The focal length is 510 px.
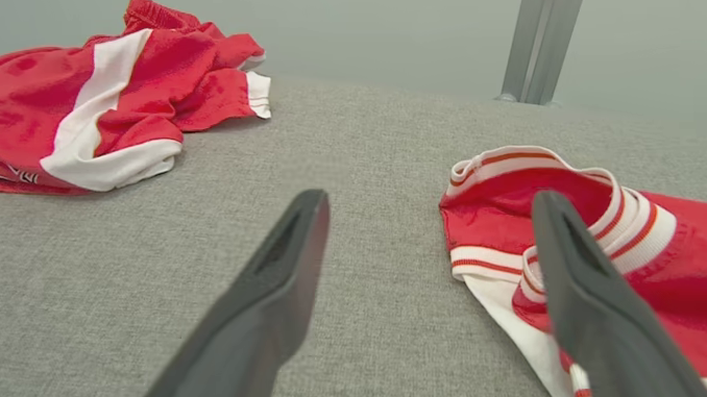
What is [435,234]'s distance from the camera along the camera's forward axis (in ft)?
0.878

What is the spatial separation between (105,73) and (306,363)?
0.752 ft

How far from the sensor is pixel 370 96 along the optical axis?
16.57 inches

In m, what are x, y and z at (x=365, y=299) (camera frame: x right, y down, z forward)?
(0.006, 0.046, 0.233)

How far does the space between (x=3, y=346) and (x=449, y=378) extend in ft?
0.578

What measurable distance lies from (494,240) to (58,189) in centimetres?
23.1

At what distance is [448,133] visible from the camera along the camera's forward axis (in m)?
0.362

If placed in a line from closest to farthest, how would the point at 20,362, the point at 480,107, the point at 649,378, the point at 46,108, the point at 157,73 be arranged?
the point at 649,378, the point at 20,362, the point at 46,108, the point at 157,73, the point at 480,107

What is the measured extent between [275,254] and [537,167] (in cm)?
18.9

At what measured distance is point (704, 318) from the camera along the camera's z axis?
0.200 metres

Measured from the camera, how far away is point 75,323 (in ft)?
0.731

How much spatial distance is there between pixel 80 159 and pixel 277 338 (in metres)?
0.228

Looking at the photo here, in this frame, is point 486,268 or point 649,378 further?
point 486,268

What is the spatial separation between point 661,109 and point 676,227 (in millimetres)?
622

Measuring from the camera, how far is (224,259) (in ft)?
0.822

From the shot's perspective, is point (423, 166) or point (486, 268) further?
point (423, 166)

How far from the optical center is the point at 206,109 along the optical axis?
35.3 cm

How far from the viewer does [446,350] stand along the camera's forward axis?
212 millimetres

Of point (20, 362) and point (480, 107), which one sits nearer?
point (20, 362)

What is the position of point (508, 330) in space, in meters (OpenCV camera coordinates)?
(0.064, 0.055, 0.206)

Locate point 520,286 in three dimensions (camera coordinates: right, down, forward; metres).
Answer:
(0.074, 0.039, 0.219)

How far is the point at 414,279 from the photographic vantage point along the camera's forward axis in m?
0.242

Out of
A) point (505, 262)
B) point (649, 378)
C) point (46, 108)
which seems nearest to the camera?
point (649, 378)
